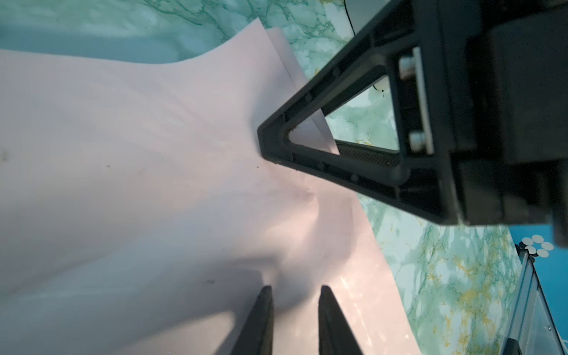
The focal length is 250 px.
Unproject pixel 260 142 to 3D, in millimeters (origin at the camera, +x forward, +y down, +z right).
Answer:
(113, -16, -10)

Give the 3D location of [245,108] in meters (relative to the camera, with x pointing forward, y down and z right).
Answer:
(0.135, -0.036, -0.021)

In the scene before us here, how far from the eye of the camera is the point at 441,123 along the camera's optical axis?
0.066 metres

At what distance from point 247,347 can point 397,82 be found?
8.3 cm

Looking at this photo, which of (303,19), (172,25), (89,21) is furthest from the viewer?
(303,19)

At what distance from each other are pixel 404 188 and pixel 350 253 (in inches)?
2.61

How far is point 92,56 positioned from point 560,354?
0.862m

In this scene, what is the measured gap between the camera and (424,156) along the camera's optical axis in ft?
0.236

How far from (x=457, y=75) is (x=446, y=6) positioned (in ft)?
0.056

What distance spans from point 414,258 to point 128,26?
0.329 m

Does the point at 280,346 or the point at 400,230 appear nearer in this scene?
the point at 280,346

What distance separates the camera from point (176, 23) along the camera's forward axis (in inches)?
6.57

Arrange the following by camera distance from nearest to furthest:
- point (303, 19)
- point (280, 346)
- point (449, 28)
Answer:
1. point (449, 28)
2. point (280, 346)
3. point (303, 19)

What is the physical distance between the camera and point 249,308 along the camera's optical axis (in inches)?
4.95

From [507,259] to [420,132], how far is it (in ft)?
1.756

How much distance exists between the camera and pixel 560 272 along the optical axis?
0.488m

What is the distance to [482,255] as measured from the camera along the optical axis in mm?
386

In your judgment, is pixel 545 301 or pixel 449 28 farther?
pixel 545 301

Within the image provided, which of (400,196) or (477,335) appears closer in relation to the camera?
(400,196)

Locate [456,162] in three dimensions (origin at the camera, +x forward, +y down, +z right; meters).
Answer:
(0.068, -0.004, 0.049)

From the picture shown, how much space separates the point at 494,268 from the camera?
402 mm

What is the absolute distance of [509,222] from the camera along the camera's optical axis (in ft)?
0.211

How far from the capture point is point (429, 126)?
6.8 cm
